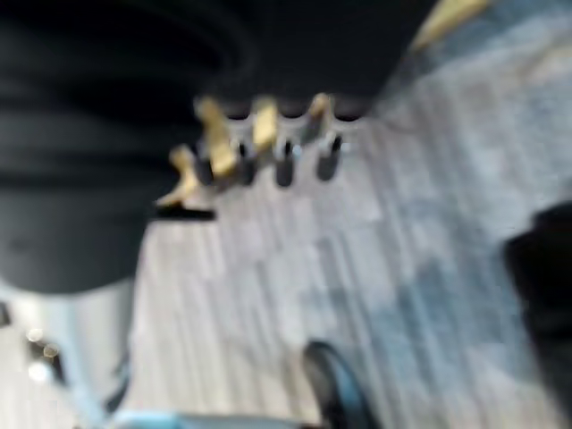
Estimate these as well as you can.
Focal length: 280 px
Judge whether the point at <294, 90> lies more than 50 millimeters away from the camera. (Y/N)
Y
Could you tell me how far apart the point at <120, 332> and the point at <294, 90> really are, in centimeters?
12.6 centimeters
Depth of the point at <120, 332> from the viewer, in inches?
5.1 inches
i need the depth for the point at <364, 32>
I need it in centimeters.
7.1 centimeters
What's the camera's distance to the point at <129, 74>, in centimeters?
5.4 centimeters
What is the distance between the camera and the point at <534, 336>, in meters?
0.220 meters
